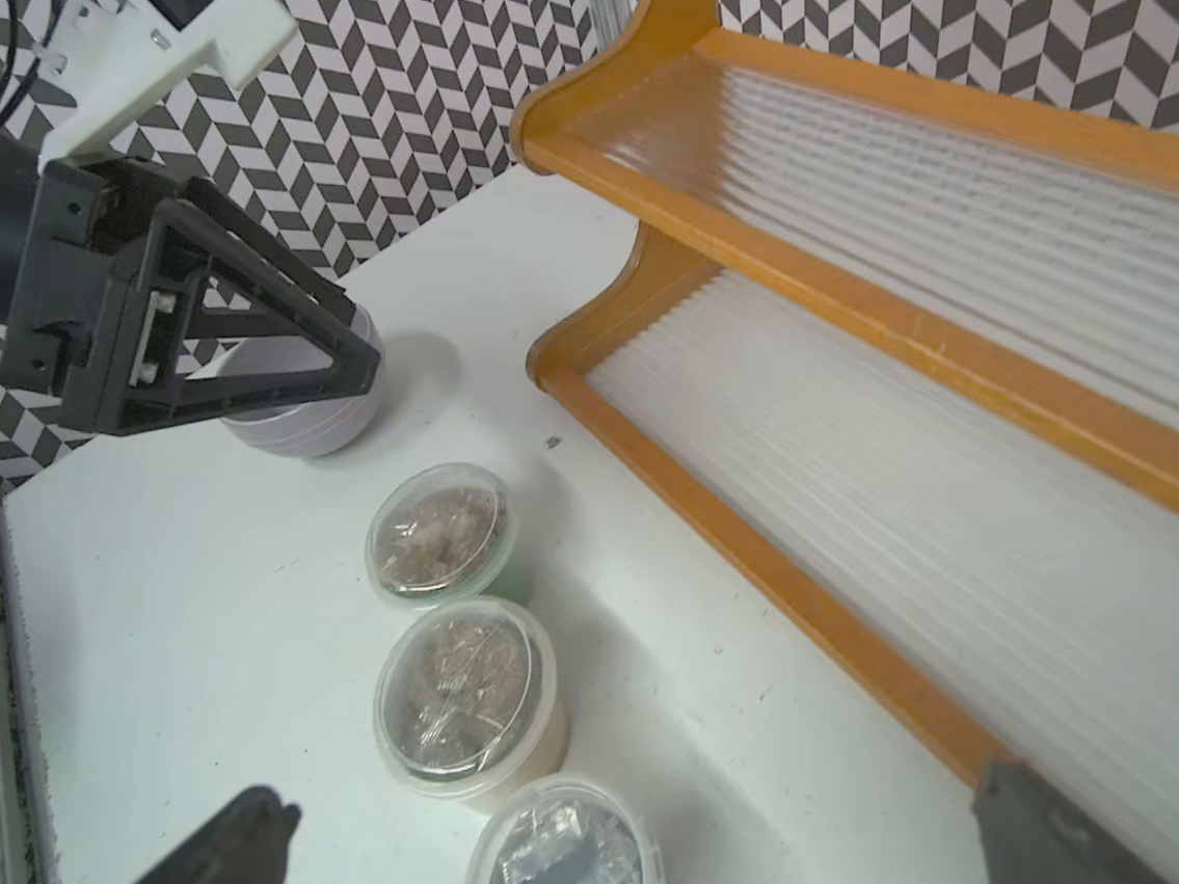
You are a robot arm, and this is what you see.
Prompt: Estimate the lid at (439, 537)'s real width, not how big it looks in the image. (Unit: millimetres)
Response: It's about 74 millimetres across.

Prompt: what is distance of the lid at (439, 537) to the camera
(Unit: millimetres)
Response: The lid at (439, 537) sits about 346 millimetres away.

